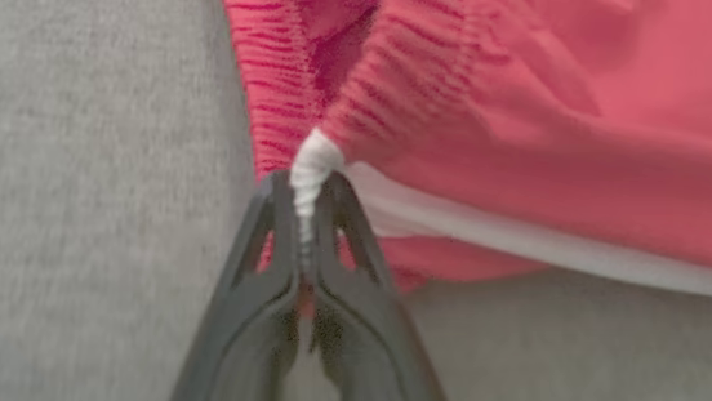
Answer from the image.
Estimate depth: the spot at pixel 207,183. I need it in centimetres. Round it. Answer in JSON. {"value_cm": 13}
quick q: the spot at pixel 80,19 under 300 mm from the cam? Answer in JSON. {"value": true}
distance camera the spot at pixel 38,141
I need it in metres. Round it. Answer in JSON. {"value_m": 0.12}
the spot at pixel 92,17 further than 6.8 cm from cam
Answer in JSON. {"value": true}
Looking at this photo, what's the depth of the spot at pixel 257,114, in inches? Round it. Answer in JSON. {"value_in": 5}
